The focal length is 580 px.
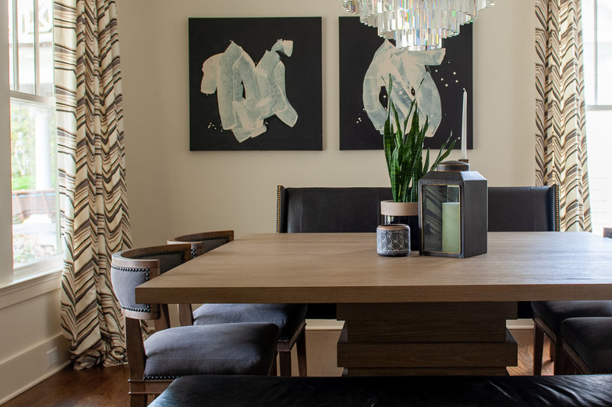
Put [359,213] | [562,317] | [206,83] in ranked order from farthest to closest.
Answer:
[206,83], [359,213], [562,317]

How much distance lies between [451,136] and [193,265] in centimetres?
241

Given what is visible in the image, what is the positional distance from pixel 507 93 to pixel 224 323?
251cm

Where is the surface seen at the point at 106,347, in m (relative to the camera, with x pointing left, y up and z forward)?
(1.12, -0.81, 3.45)

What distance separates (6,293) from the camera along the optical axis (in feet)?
9.73

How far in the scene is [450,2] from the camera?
2.07 meters

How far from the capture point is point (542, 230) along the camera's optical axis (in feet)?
10.5

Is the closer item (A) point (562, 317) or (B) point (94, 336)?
(A) point (562, 317)

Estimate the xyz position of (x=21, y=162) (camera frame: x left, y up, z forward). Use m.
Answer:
(1.51, 0.22, 3.23)

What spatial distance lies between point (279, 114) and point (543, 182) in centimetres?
180

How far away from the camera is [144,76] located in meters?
4.01

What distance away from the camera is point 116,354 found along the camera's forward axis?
3418 millimetres

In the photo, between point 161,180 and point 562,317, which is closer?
point 562,317

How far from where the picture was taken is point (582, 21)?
12.2ft

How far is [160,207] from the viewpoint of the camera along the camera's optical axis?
407 cm

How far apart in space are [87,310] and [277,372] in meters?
1.15

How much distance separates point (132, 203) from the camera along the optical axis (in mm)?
4085

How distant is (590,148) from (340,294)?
314 centimetres

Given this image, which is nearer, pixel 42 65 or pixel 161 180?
pixel 42 65

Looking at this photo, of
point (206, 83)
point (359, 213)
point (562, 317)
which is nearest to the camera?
point (562, 317)

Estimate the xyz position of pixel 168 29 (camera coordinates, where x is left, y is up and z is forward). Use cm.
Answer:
(92, 118, 397)

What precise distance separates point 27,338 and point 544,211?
284 centimetres

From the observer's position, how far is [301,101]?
3856 mm
